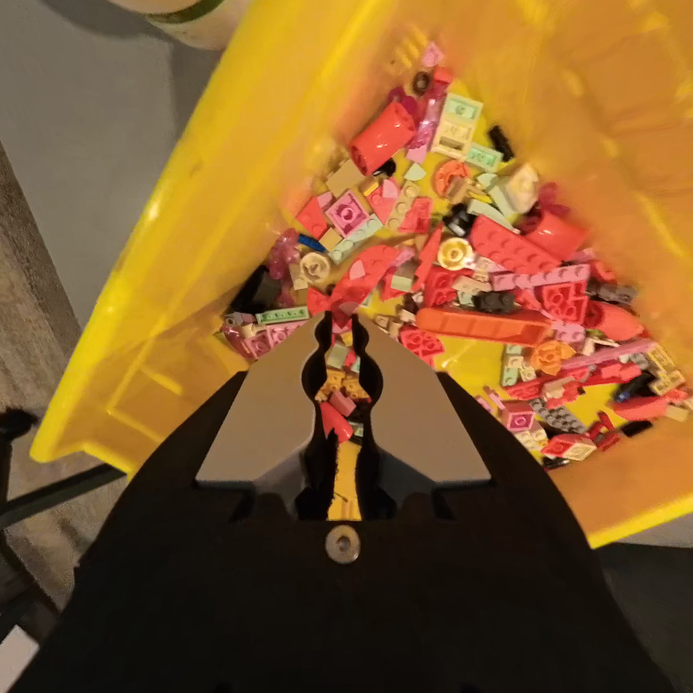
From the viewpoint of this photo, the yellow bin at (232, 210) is 84 mm away.
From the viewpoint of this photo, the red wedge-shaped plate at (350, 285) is 144 mm away.
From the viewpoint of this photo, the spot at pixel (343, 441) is 199 mm away.
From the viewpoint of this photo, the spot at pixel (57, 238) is 167 mm away.
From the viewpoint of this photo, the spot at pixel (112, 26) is 124 mm away.
